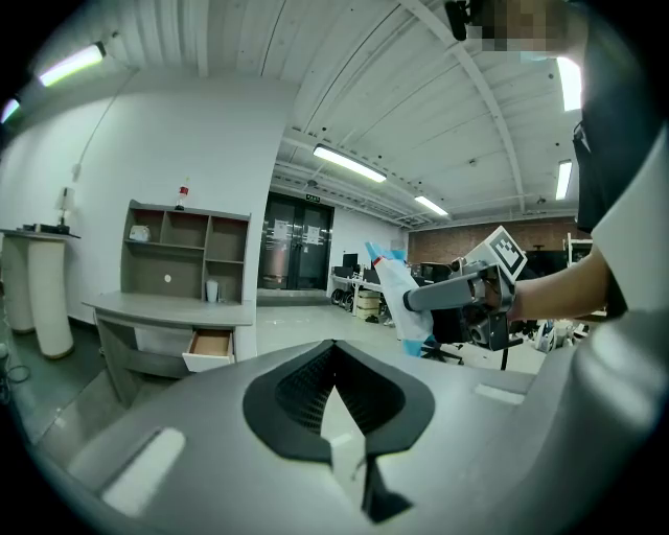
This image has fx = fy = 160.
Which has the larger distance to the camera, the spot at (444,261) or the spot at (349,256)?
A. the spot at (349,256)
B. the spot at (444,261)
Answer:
B
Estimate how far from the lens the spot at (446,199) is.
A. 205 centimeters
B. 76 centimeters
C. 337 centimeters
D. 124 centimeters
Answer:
C
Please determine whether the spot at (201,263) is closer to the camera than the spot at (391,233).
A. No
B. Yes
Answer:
B
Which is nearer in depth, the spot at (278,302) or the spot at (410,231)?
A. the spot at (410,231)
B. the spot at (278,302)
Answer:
B
